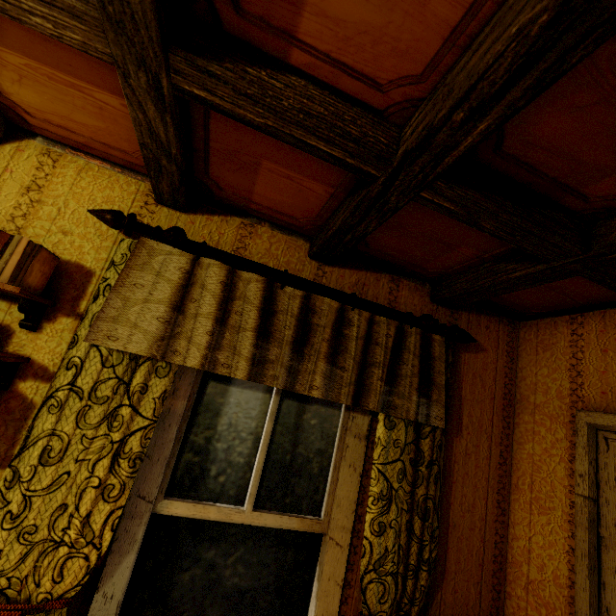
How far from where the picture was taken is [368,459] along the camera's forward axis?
1677 mm

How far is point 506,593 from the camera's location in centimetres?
177

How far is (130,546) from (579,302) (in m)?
2.60

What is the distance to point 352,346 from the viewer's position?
1.53 m

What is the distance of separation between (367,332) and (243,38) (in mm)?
1243

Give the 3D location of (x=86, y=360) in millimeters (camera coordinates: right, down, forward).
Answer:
(-865, 205, 1201)

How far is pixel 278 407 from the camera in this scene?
164 centimetres

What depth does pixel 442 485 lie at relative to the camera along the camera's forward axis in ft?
5.86

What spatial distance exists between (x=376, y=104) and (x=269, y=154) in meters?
0.48

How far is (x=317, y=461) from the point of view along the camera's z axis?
165 cm

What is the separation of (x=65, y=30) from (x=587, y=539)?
278 centimetres

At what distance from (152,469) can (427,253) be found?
1.70m

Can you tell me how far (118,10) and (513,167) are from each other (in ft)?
3.91

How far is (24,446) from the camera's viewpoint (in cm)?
113

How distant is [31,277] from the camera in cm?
119

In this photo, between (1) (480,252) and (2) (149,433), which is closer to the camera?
(2) (149,433)

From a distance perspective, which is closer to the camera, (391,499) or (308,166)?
(308,166)

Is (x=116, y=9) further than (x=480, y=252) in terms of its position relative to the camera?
No

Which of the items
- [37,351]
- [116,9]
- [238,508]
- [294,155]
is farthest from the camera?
[238,508]

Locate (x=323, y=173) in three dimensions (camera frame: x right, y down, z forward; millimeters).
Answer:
(65, -553, 1269)

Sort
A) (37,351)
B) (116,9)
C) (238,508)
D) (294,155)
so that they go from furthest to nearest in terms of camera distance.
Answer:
(238,508)
(37,351)
(294,155)
(116,9)

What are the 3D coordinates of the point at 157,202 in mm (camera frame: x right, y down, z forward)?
(-769, -538, 1573)

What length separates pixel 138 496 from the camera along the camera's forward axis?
51.6 inches
